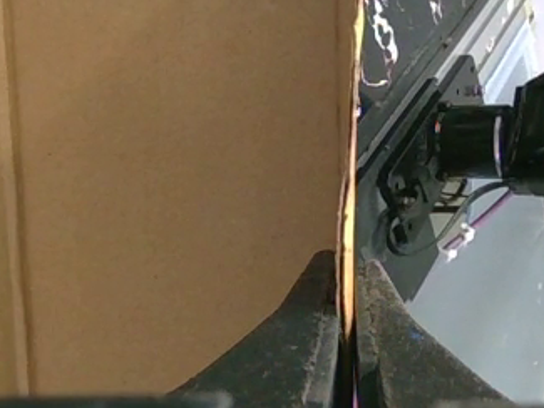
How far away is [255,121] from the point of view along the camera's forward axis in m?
0.187

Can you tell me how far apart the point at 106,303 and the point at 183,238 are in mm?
32

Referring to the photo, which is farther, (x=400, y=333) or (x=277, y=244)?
(x=277, y=244)

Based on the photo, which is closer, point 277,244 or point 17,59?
point 277,244

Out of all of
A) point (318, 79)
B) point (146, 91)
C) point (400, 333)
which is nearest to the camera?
point (400, 333)

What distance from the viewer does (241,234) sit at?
194 millimetres

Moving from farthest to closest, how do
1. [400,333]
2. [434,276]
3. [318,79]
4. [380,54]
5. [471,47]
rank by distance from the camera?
[471,47] > [434,276] > [380,54] > [318,79] > [400,333]

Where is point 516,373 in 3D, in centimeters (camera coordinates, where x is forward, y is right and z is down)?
(81.6, 28.3, 19.7)

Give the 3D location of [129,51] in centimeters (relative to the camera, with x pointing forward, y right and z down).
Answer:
(19.8, -3.7, -4.1)

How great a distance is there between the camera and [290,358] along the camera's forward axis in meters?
0.090

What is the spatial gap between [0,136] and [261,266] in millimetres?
84

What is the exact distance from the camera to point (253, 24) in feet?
0.596

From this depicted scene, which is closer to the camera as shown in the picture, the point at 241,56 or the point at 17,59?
the point at 241,56

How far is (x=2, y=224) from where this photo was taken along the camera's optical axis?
216mm

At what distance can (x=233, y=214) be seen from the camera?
0.194m

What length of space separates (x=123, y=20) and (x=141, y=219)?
5.4cm

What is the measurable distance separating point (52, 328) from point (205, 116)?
80mm

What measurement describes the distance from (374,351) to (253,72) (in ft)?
0.354

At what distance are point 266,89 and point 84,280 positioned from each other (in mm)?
79

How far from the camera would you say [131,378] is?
0.703 ft

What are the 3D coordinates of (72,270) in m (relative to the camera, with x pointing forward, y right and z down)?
(0.216, -0.056, 0.019)

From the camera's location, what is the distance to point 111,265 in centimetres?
21.1

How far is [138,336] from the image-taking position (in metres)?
0.211
